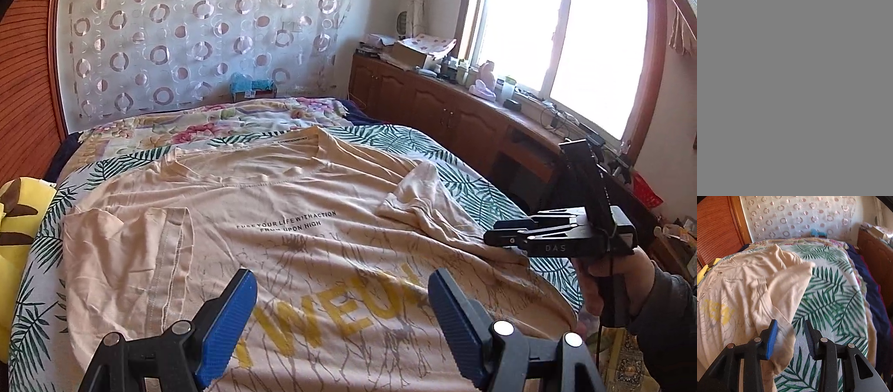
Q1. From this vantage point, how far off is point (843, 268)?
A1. 23.1 cm.

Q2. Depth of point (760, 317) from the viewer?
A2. 15.1 cm.

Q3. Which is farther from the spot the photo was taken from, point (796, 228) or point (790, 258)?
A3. Point (796, 228).

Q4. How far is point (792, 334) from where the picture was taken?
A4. 13.2 cm.

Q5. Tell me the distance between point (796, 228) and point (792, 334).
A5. 199.5 cm.

